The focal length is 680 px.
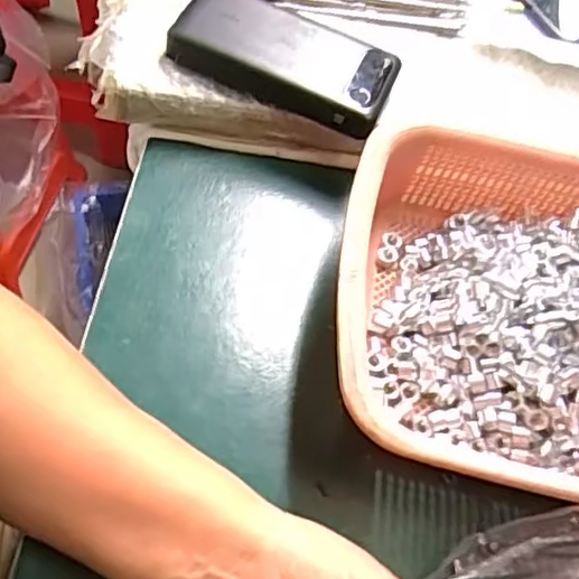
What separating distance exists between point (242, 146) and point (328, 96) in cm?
7.5

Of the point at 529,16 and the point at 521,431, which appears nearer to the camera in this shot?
the point at 521,431

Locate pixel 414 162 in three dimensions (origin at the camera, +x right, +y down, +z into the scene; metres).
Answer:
(0.081, -0.084, 0.447)

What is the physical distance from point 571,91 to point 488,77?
66mm

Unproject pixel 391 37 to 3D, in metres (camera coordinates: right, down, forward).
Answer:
(0.078, -0.194, 0.515)

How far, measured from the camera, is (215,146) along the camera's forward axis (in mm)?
490

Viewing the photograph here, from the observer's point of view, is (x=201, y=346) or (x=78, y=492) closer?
(x=78, y=492)

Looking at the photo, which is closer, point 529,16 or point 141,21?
point 141,21

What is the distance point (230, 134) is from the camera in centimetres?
48.2

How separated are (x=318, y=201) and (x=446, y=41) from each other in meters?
0.163

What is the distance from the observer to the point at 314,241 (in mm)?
589

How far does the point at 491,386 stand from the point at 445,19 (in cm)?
29.7

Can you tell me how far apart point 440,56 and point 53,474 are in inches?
15.74

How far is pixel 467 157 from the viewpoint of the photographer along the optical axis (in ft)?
1.456

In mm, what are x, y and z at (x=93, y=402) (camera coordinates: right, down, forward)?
(-95, 54, 328)

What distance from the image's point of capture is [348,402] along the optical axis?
1.113ft

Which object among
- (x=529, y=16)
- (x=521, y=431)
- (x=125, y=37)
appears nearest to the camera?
(x=521, y=431)

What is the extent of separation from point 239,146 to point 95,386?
22.2 cm

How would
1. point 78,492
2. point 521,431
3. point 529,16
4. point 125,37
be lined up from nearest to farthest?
1. point 78,492
2. point 521,431
3. point 125,37
4. point 529,16

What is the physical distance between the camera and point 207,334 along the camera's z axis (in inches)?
16.44

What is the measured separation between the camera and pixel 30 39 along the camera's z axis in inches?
35.82

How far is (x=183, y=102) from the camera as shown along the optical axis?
0.454 meters

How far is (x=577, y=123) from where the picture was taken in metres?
0.515
